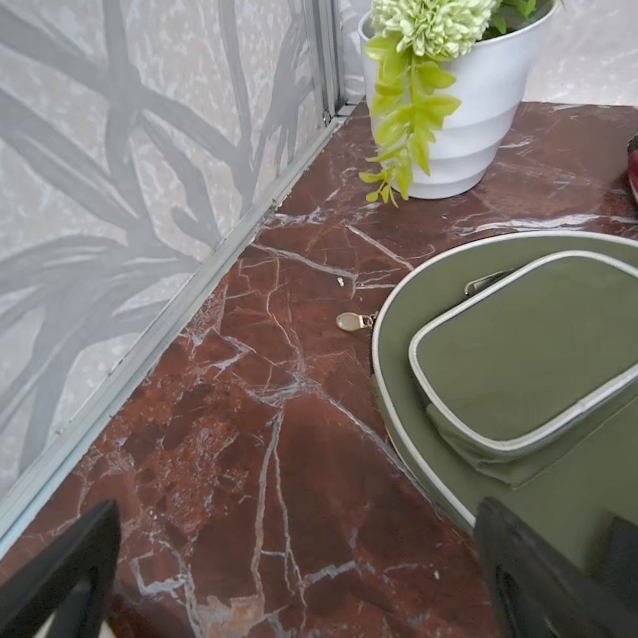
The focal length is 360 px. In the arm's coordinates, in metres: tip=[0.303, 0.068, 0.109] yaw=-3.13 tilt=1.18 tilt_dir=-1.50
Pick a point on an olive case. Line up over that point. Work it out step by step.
Olive case: at (614, 387)
Going straight down, the gripper lands at: (326, 575)
Error right in the picture ≈ 0.148 m
Error up in the picture ≈ 0.066 m
Picture right, in the arm's axes = (cos(yaw), sin(yaw)) = (cos(-3.13), sin(-3.13)) = (-1.000, -0.012)
Picture up, in the arm's axes = (-sin(yaw), cos(yaw)) = (0.012, -1.000)
Move = error right * picture right + error up * picture up = 0.148 * (-1.000, -0.012) + 0.066 * (0.012, -1.000) = (-0.147, -0.068) m
New position = tip + move = (0.303, 0.068) + (-0.147, -0.068) = (0.156, 0.000) m
Length of the move = sqrt((-0.147)^2 + (-0.068)^2) = 0.162 m
Already lined up (within 0.02 m)? 0.162 >= 0.02, so no
